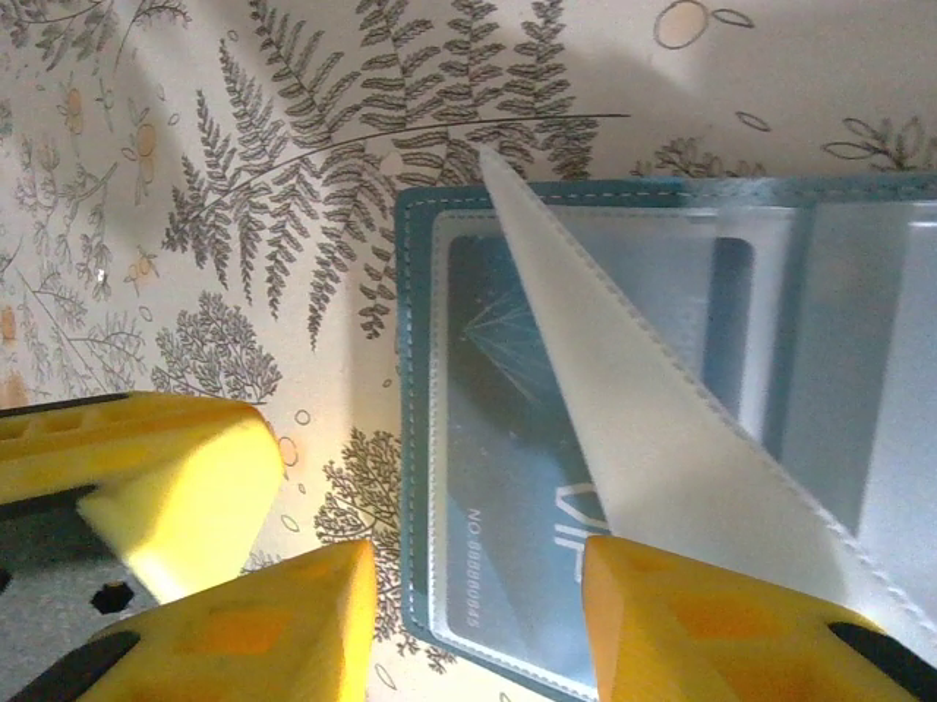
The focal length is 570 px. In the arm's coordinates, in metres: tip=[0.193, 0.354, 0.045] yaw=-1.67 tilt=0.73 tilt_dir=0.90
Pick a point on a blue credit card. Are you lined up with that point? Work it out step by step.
Blue credit card: at (542, 439)
Spot straight below the gripper: (545, 526)
Error right in the image ≈ 0.000 m
Error up in the image ≈ 0.018 m
Image right, in the arm's axes = (cos(yaw), sin(yaw)) = (cos(-1.67), sin(-1.67)) = (-0.099, -0.995)
Image up, in the arm's axes = (-sin(yaw), cos(yaw)) = (0.995, -0.099)
Move = error right × image right + error up × image up = 0.000 × (-0.099, -0.995) + 0.018 × (0.995, -0.099) = (0.018, -0.002) m
New position = tip + move = (0.193, 0.354) + (0.018, -0.002) = (0.211, 0.352) m
Distance to move = √(0.018² + (-0.002)²) = 0.018 m
Lined up (within 0.02 m)? 0.018 < 0.02, so yes
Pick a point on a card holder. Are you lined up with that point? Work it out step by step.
Card holder: at (425, 426)
Spot straight below the gripper: (545, 526)
Error right in the image ≈ -0.027 m
Error up in the image ≈ 0.017 m
Image right, in the arm's axes = (cos(yaw), sin(yaw)) = (cos(-1.67), sin(-1.67)) = (-0.099, -0.995)
Image up, in the arm's axes = (-sin(yaw), cos(yaw)) = (0.995, -0.099)
Move = error right × image right + error up × image up = -0.027 × (-0.099, -0.995) + 0.017 × (0.995, -0.099) = (0.020, 0.025) m
New position = tip + move = (0.193, 0.354) + (0.020, 0.025) = (0.213, 0.379) m
Distance to move = √(0.020² + 0.025²) = 0.032 m
Lined up (within 0.02 m)? 0.032 ≥ 0.02, so no
